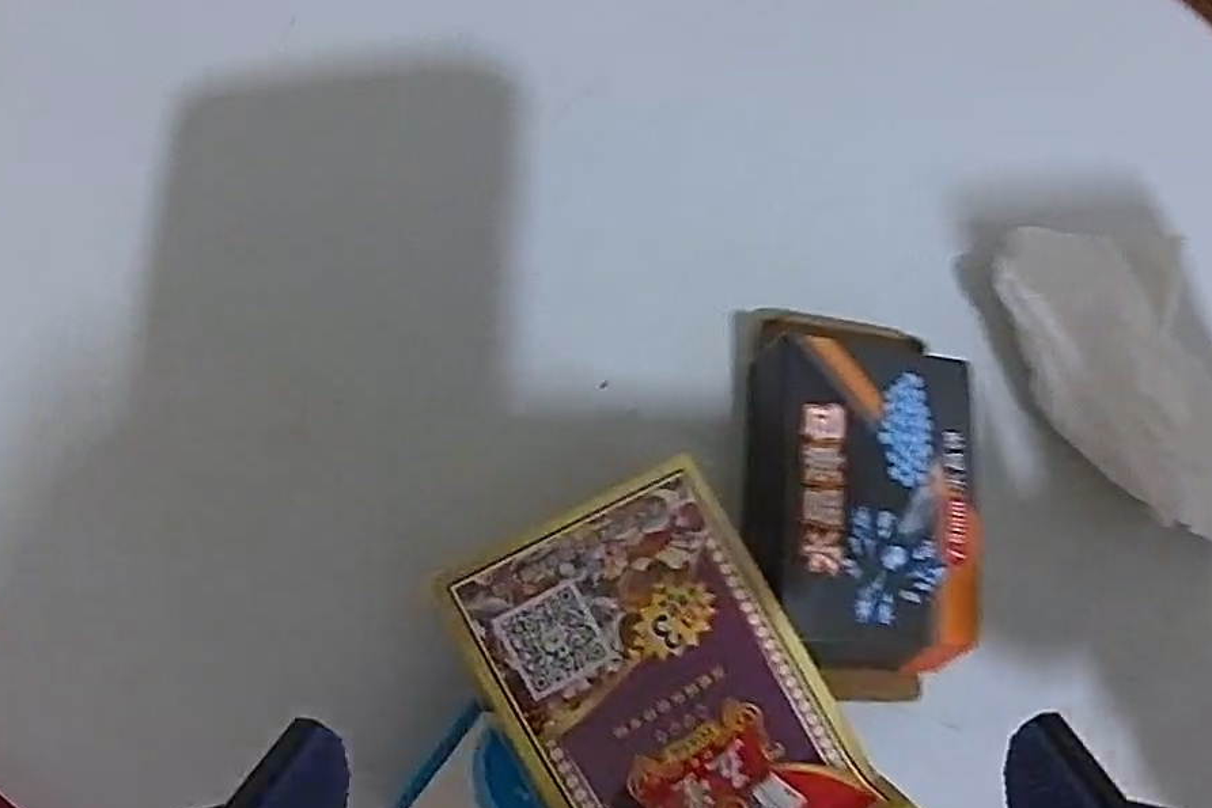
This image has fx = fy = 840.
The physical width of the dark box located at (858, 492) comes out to 5.6cm.
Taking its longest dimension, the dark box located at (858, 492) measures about 9.2cm.
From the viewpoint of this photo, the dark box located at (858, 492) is 18.8cm away.
